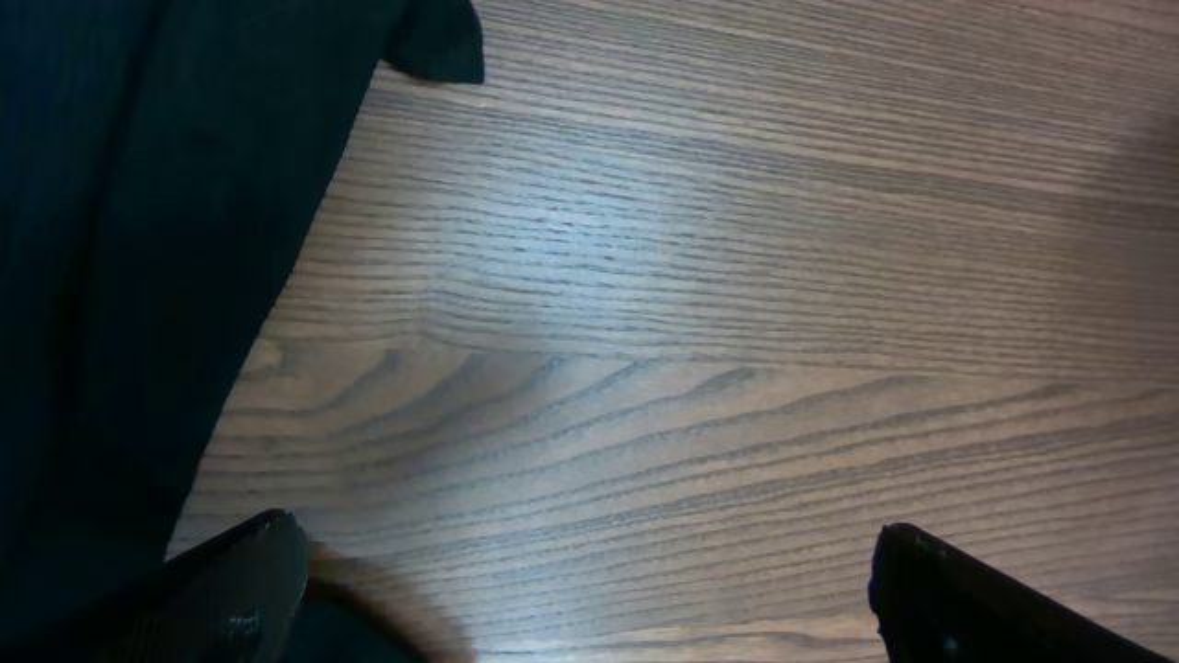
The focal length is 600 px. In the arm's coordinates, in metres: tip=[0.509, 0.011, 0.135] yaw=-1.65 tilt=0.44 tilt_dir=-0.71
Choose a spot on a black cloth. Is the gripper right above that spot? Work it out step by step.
Black cloth: at (181, 100)
Spot straight below the gripper: (491, 381)
Offset right in the picture ≈ -0.096 m
Offset up in the picture ≈ 0.094 m
Picture right, in the arm's axes = (cos(yaw), sin(yaw)) = (cos(-1.65), sin(-1.65)) = (-0.079, -0.997)
Picture up, in the arm's axes = (-sin(yaw), cos(yaw)) = (0.997, -0.079)
Move = offset right × picture right + offset up × picture up = -0.096 × (-0.079, -0.997) + 0.094 × (0.997, -0.079) = (0.101, 0.088) m
New position = tip + move = (0.509, 0.011) + (0.101, 0.088) = (0.610, 0.099) m
Distance to move = √(0.101² + 0.088²) = 0.134 m
Lined up (within 0.02 m)? 0.134 ≥ 0.02, so no
